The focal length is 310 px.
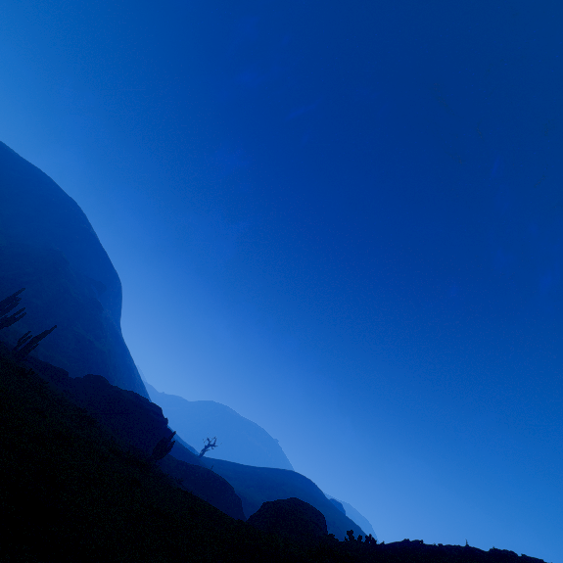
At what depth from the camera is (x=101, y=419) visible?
107 ft

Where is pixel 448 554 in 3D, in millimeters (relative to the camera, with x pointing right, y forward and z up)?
(5546, 10172, -9053)

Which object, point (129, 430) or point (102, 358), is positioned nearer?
point (129, 430)

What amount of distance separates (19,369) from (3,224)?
8573cm

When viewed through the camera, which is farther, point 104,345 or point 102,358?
point 104,345

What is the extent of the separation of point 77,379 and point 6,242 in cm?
5465

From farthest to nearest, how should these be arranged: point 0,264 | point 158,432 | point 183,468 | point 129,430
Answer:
point 0,264 > point 183,468 > point 158,432 > point 129,430

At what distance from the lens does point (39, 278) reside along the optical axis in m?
70.5

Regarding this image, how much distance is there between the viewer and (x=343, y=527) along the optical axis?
72971 millimetres

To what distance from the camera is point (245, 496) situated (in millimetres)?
64470

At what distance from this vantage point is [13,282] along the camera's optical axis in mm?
64050

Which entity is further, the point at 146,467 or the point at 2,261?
the point at 2,261

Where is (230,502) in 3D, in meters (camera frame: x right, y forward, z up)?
(-6.98, 42.65, -30.61)

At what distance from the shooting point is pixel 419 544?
1152 cm

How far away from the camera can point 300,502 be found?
2549 centimetres

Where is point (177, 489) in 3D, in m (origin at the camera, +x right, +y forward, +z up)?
(-4.38, 13.12, -8.82)

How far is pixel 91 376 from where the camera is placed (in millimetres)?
40237

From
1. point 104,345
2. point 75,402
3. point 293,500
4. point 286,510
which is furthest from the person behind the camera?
point 104,345

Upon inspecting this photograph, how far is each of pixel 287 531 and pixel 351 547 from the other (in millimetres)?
8989

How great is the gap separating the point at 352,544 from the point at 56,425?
41.1 ft

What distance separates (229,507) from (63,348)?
4627 cm

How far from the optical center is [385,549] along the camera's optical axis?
10.9 m

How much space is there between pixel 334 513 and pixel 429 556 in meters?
84.1
